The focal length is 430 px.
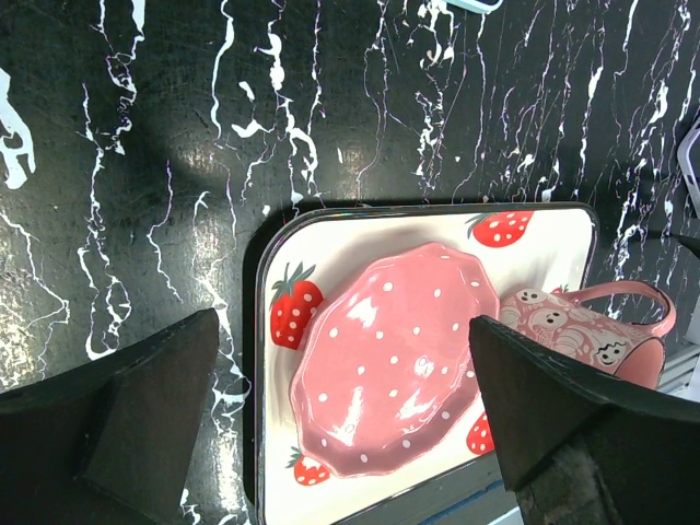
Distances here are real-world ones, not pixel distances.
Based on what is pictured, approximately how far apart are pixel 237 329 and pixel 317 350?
5.6 centimetres

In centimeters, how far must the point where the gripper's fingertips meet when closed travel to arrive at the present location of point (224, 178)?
13.5

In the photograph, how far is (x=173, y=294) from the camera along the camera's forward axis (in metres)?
0.25

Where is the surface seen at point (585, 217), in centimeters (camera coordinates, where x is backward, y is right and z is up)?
(-40.8, 22.6, 4.8)

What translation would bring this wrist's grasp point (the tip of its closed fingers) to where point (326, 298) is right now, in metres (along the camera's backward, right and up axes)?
(-0.140, -0.015, -0.002)

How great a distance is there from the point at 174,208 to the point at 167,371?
0.486 feet

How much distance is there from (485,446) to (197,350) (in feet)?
1.32

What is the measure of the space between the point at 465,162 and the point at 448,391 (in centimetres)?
19.9

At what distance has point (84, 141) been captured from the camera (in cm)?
20.3

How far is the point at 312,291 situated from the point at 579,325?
21.3 cm

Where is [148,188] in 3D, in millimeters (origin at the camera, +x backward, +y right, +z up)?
(-223, -107, 41)

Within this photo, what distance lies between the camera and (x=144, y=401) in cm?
9.5

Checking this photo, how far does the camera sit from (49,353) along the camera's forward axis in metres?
0.22

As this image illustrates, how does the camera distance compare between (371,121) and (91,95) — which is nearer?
(91,95)

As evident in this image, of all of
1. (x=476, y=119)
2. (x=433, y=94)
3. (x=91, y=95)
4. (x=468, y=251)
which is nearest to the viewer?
(x=91, y=95)

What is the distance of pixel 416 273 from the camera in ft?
1.04

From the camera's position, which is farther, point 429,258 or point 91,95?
point 429,258

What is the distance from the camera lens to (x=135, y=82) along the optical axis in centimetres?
20.6

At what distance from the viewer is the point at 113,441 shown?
83mm

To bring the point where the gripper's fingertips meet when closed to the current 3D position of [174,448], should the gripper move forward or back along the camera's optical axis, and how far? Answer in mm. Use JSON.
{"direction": "back", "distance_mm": 38}

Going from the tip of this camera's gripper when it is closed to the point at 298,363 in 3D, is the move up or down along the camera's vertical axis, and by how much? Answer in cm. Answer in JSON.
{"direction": "down", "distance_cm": 4.4}

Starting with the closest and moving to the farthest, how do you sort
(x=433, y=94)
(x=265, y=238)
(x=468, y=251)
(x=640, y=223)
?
(x=265, y=238), (x=433, y=94), (x=468, y=251), (x=640, y=223)

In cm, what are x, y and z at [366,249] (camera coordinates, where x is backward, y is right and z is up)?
(-29.5, 1.1, 1.2)

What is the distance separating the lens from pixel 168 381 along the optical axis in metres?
0.11

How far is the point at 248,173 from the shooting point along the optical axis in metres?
0.25

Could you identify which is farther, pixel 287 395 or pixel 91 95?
pixel 287 395

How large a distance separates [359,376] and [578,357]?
0.17 metres
